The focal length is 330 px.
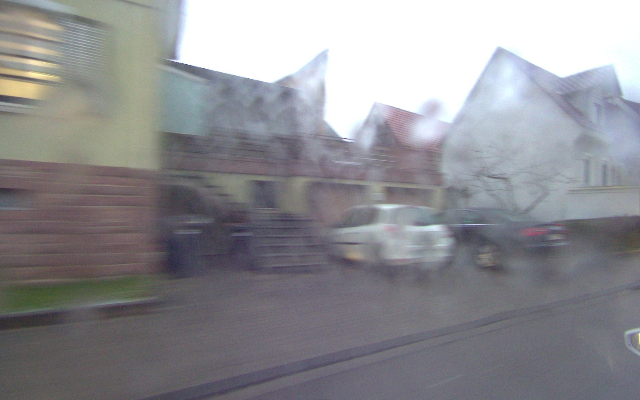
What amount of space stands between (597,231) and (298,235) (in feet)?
29.9

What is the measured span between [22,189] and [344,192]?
7.76m

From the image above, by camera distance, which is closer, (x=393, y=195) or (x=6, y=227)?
(x=6, y=227)

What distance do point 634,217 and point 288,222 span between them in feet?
38.6

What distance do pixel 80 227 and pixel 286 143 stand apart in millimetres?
5956

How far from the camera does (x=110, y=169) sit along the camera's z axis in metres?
5.57

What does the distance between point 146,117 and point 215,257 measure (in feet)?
12.6

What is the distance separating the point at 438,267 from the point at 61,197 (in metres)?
7.11

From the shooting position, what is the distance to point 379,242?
6.56 meters

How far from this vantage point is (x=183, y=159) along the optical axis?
8.82m

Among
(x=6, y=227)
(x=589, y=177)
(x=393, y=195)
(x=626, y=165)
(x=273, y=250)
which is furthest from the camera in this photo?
(x=626, y=165)

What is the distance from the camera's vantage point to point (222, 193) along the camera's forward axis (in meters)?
7.76

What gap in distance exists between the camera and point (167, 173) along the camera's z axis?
23.7 feet

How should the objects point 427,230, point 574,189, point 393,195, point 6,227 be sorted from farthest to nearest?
point 574,189 > point 393,195 > point 427,230 > point 6,227

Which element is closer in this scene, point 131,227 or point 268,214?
point 131,227

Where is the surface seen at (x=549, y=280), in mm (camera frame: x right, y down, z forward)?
(4563, 1508, 6605)

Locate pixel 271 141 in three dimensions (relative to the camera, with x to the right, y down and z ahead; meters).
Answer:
(-1.56, -1.78, 9.96)

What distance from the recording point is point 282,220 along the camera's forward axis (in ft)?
27.2

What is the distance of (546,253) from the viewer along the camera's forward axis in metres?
7.09

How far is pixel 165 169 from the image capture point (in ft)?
28.4

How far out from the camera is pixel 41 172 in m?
5.17

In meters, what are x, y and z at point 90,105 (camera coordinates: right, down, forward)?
(-3.83, -1.55, 5.43)

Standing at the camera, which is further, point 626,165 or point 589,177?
point 626,165
